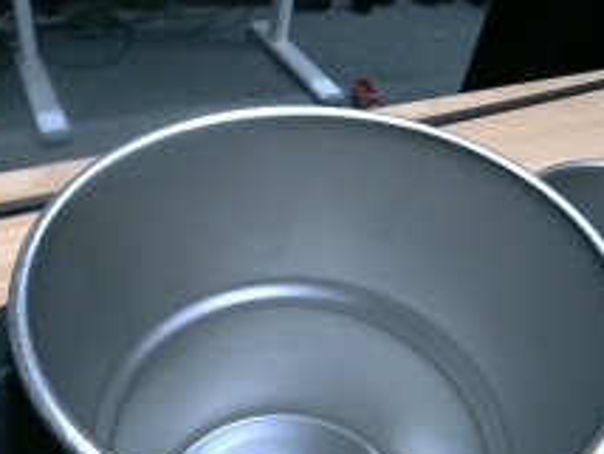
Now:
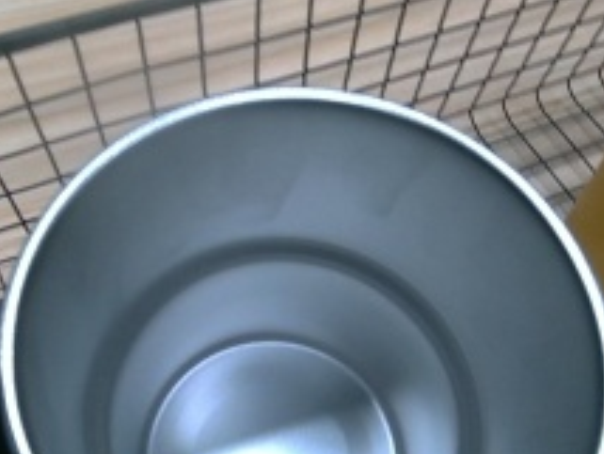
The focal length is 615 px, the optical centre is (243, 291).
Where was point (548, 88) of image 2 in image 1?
hidden
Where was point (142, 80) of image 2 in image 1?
hidden
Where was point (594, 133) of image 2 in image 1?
hidden
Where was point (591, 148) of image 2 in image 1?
hidden
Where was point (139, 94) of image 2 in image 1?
hidden
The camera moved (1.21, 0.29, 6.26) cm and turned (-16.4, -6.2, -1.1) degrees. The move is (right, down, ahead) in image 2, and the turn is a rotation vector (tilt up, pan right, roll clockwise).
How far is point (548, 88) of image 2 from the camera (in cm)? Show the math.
Match in image 1: hidden, so can't triangulate
Depth ≈ 21.2 cm
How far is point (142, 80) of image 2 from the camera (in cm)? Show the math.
Match in image 1: hidden, so can't triangulate
Depth ≈ 21.0 cm
